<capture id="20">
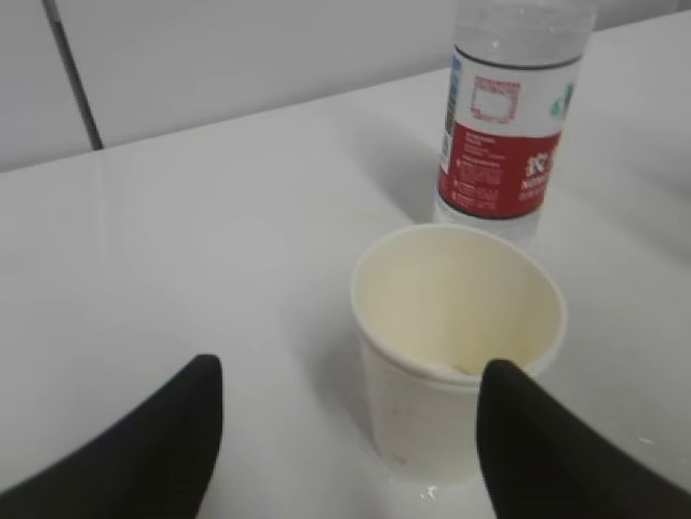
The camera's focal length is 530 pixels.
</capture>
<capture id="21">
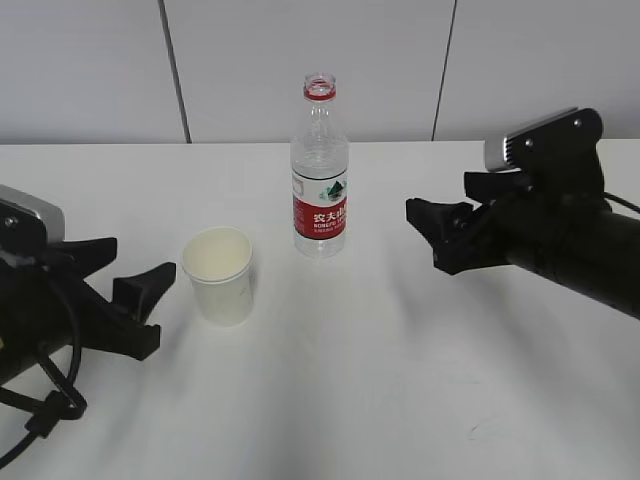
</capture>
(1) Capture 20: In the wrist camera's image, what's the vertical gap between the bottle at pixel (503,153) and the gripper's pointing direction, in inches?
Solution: up by 0.7 inches
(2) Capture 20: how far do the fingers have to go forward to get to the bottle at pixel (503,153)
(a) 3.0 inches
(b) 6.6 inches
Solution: b
